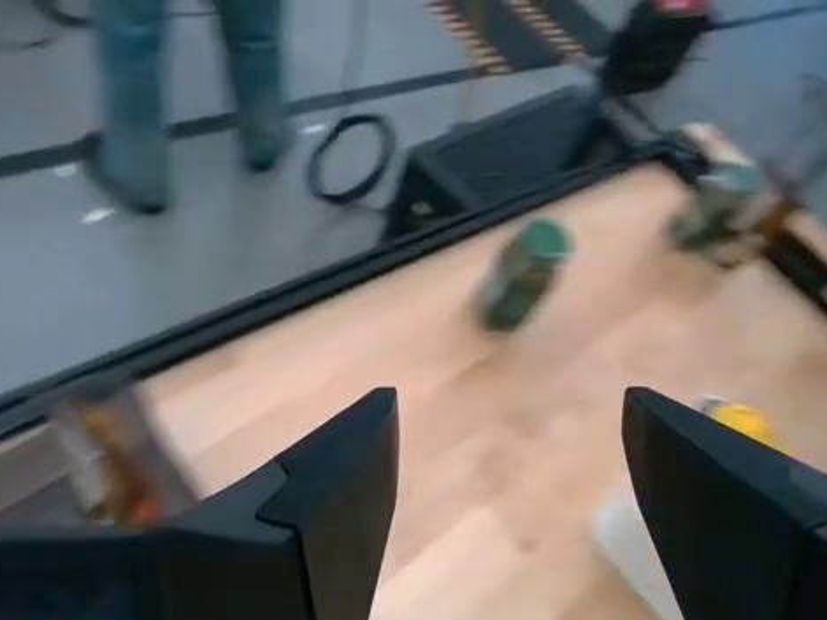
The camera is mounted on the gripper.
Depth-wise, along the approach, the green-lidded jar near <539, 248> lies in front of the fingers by 33.6 cm.
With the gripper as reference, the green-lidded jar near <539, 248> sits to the right.
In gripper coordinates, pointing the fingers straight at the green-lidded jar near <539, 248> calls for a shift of 5.3 cm right and 4.1 cm down.
